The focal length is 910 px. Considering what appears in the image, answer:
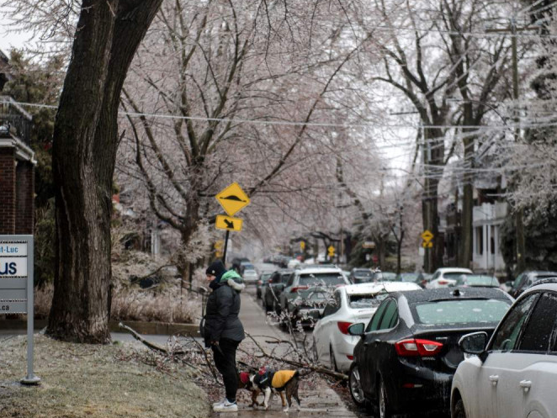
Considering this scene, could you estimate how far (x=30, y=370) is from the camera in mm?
10224

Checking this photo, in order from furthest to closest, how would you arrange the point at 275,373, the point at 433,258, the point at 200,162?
the point at 433,258 → the point at 200,162 → the point at 275,373

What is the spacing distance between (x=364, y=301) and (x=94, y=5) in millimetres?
6483

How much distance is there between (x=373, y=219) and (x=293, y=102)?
42.8m

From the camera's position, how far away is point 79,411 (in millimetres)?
9202

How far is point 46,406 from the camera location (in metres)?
9.26

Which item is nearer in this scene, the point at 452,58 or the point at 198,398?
the point at 198,398

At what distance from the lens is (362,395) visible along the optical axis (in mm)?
12326

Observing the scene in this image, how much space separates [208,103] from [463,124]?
81.3 ft

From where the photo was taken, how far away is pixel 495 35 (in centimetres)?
3830

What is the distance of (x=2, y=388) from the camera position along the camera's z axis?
9925 mm

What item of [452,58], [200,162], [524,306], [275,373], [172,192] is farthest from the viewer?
[452,58]

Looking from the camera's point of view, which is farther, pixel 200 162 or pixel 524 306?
pixel 200 162

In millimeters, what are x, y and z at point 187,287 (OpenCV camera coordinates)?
(-2647, 2268, 26485)

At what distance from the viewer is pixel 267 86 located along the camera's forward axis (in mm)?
26125

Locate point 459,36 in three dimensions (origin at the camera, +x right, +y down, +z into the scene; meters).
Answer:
(9.02, -8.58, 45.62)

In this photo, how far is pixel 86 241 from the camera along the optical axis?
1414cm

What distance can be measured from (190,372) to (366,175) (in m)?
18.8

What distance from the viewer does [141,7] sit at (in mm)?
14484

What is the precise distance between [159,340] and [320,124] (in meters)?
9.93

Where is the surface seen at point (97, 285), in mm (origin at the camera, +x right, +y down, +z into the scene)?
(-2834, 1197, 14263)

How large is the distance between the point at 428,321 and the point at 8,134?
15.6m
